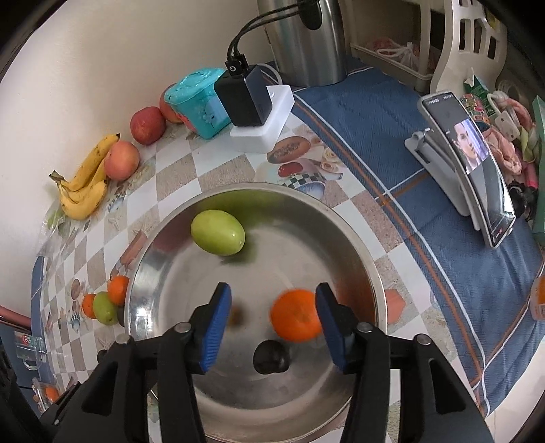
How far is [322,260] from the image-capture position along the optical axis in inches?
6.55

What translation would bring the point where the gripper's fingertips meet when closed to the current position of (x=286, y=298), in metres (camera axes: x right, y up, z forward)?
(0.009, -0.008, 0.013)

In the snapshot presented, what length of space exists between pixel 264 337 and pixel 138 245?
19.6 centimetres

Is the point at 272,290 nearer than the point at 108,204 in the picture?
Yes

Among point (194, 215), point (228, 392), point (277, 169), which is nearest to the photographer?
point (228, 392)

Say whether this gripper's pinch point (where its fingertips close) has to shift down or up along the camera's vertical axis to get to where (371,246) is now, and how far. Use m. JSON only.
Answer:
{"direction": "up", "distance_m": 0.026}

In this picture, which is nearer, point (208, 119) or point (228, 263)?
point (228, 263)

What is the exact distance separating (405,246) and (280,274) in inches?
4.41

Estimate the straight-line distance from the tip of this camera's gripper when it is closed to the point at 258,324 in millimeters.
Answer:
54

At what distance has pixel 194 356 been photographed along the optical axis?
2.43 inches

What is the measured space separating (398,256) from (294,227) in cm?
9.4

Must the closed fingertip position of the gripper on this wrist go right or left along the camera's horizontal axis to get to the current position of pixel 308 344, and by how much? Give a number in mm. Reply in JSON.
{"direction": "right", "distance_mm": 28}

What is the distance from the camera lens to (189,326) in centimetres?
7.5

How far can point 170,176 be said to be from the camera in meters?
0.26

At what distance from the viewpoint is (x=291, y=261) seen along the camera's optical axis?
176 millimetres

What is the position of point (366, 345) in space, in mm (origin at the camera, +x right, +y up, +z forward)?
(34, -41, 63)

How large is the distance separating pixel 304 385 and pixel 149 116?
0.44 meters

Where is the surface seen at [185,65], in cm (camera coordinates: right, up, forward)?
(-17.4, 34.0, 29.3)

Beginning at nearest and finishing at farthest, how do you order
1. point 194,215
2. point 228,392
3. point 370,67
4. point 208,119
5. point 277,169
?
point 228,392 → point 194,215 → point 277,169 → point 208,119 → point 370,67

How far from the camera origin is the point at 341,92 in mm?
248

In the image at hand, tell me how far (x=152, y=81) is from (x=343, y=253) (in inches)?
18.12

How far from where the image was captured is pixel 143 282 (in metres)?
0.18

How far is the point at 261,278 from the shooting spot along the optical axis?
0.18 m

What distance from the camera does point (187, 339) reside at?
0.07 meters

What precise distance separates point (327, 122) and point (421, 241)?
177mm

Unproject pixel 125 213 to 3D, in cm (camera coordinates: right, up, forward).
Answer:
(-22.5, 3.2, 26.4)
